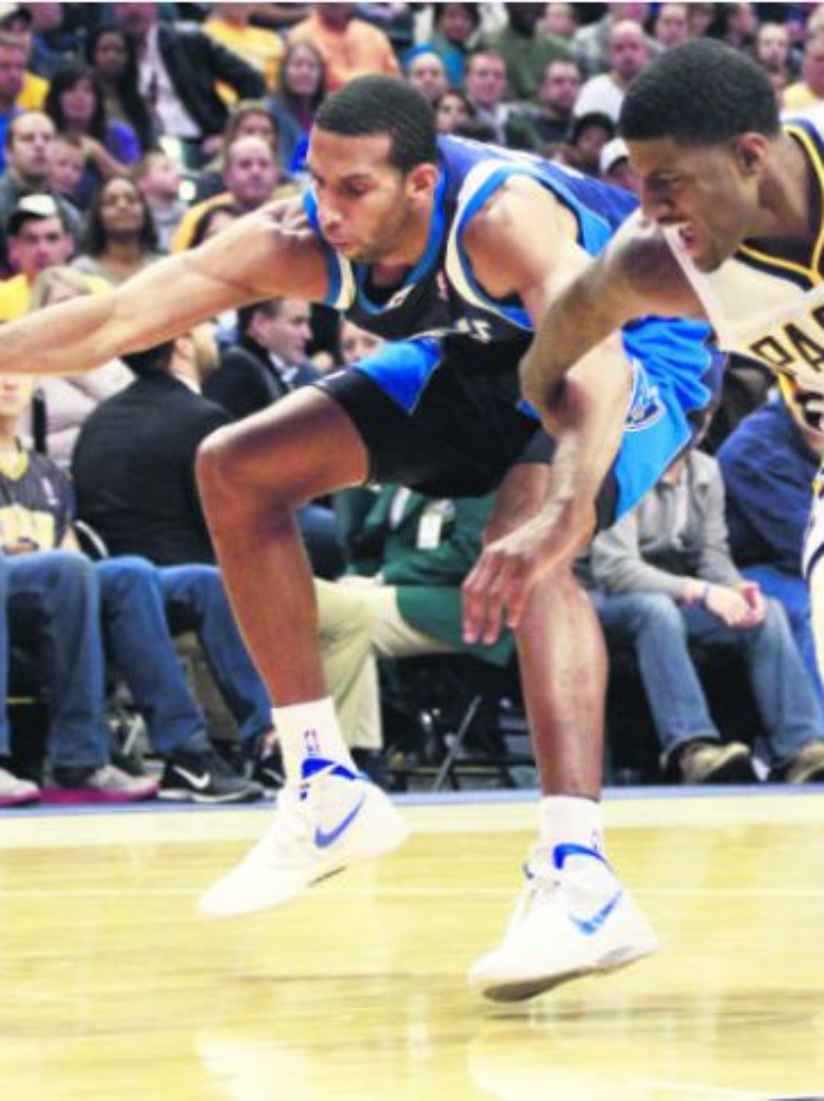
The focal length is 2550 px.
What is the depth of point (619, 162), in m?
11.758
